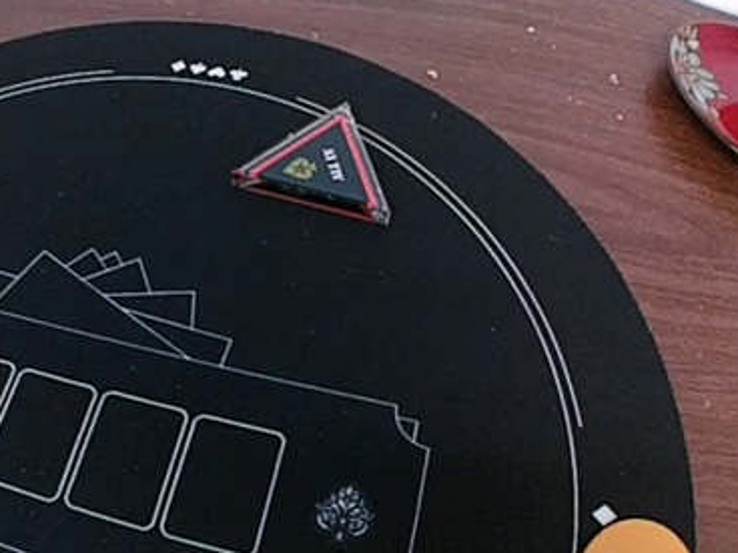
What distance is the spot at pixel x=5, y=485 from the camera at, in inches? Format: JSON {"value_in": 8.1}
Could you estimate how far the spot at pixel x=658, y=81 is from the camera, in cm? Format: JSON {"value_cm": 38.2}
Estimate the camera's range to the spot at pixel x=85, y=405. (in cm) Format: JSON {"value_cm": 22.8}
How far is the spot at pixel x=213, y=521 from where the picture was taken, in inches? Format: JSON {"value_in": 8.3}
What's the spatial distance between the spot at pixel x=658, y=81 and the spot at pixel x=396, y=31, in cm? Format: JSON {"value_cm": 16.3}
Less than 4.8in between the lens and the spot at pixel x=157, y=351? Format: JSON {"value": false}
